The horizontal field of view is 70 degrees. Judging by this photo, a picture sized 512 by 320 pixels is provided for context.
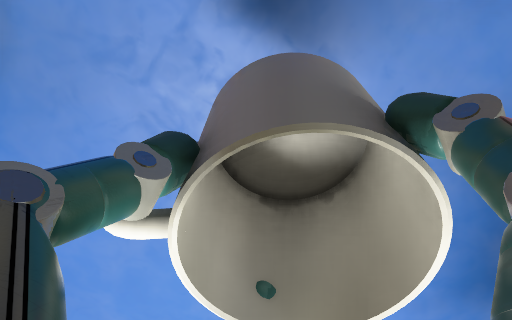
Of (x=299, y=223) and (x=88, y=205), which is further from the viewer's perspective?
(x=299, y=223)

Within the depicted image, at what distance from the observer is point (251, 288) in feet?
0.504

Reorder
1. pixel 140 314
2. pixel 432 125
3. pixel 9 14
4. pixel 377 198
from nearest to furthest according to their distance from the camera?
pixel 432 125 → pixel 377 198 → pixel 9 14 → pixel 140 314

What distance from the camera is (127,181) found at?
9.1 centimetres

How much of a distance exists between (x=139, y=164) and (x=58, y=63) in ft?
0.899

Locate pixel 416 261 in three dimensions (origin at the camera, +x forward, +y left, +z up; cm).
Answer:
(13.2, -5.8, -3.7)

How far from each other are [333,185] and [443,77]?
182mm

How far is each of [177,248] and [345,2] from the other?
0.247 m

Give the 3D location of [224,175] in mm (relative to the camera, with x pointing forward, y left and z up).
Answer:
(199, 17, -8)

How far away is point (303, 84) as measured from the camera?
0.127m

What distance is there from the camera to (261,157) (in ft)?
0.653

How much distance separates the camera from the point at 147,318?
1.596 feet

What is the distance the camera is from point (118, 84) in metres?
0.325

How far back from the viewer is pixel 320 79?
134 millimetres

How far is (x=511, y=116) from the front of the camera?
332 millimetres

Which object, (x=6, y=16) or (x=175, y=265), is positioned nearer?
(x=175, y=265)

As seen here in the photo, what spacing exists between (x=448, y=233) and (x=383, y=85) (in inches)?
9.07

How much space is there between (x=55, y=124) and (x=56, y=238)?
311 millimetres

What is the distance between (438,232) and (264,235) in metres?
0.087

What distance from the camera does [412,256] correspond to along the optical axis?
135 mm

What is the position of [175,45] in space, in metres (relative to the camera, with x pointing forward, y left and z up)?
(0.307, 0.068, 0.097)

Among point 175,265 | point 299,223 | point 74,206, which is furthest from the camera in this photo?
point 299,223

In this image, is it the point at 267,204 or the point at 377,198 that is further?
the point at 267,204
